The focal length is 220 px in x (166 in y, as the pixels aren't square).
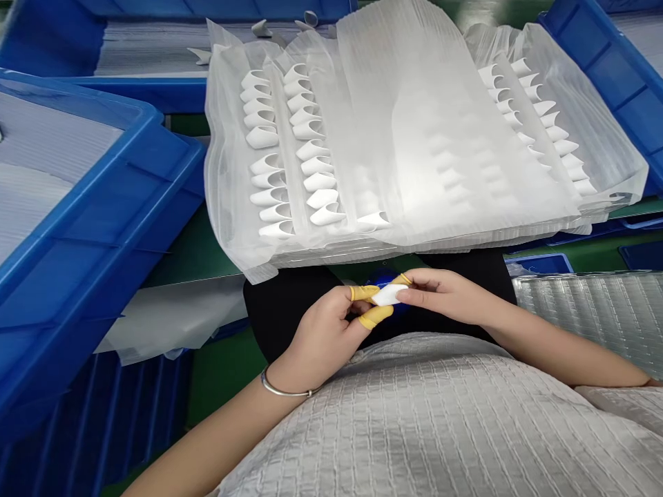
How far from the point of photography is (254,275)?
0.301 m

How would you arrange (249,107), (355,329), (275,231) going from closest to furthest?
(355,329), (275,231), (249,107)

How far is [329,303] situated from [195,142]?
1.184ft

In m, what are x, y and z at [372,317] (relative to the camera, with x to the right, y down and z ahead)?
(0.042, 0.095, 0.221)

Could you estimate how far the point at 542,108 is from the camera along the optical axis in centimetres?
22.8

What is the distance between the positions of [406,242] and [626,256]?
5.624ft

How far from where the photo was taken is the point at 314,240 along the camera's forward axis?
233 millimetres

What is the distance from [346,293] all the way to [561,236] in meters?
0.955

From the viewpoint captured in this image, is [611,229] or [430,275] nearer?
[430,275]

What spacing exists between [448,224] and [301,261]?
0.609 ft

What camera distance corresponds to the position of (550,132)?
0.211 metres

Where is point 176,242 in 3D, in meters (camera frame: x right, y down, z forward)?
(-0.233, -0.012, 0.438)

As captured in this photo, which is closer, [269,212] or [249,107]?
[269,212]

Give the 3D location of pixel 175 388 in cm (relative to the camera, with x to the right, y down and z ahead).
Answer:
(-61.9, 78.5, 115.3)

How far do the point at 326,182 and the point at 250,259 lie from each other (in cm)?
14.1

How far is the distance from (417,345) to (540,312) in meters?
0.401

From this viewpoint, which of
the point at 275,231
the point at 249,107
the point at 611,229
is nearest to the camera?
the point at 275,231

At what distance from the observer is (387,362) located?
10.34 inches

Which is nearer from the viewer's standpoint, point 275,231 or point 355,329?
point 355,329

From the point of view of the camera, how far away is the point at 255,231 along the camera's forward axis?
0.272m

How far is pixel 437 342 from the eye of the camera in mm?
290

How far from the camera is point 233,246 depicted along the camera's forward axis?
25.3 cm

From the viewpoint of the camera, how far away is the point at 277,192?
0.288 metres
